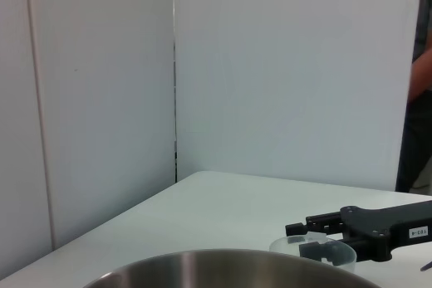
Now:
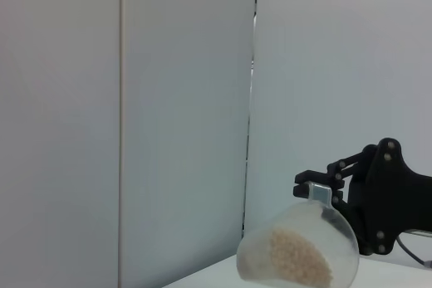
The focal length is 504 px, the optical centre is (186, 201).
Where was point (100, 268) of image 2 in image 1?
[28, 213]
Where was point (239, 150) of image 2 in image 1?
[166, 78]
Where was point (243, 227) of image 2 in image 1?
[175, 156]
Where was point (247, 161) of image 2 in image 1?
[174, 89]
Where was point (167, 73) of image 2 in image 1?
out of view
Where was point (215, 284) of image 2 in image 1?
[151, 218]
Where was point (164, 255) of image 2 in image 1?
[95, 193]
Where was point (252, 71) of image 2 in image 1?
out of view
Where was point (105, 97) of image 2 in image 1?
[12, 27]
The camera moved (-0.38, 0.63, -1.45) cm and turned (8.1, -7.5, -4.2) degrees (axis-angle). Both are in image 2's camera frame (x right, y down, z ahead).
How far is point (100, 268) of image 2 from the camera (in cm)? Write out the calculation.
In image 1: (28, 213)
Lens distortion: small
With the camera's turn undone = (28, 213) rotated by (-8.1, 7.5, 4.2) degrees = (94, 274)
Parallax in x = 94 − 100 = -6 px, too small to triangulate
Estimated depth ≈ 61.2 cm
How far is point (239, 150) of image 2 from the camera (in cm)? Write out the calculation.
In image 1: (166, 78)
Lens distortion: small
With the camera's turn undone = (166, 78) rotated by (-8.1, 7.5, 4.2) degrees = (238, 152)
Parallax in y = 152 − 150 = 2 px, too small to triangulate
Estimated depth ≈ 91.8 cm
